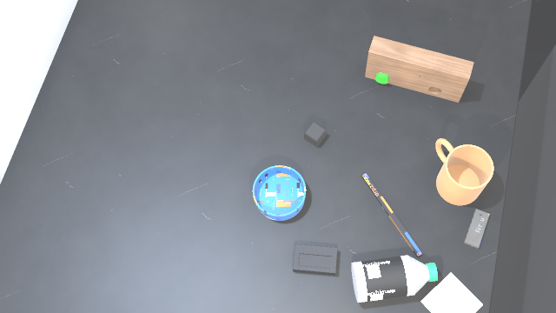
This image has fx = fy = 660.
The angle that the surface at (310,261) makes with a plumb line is 90 deg.
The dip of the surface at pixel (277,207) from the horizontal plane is 0 deg.
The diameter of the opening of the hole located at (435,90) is 1.0 inches.
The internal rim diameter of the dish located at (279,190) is 3.4 inches.
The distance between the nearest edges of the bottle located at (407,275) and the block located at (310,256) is 1.0 inches.
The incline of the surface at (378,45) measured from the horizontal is 0 deg.
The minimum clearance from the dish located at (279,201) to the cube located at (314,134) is 2.7 inches.
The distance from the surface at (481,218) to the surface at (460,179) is 3.1 inches.
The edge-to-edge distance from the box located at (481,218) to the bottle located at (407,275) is 3.0 inches.
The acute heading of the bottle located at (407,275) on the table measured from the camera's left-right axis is 7 deg.
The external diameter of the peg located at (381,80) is 1.0 inches.
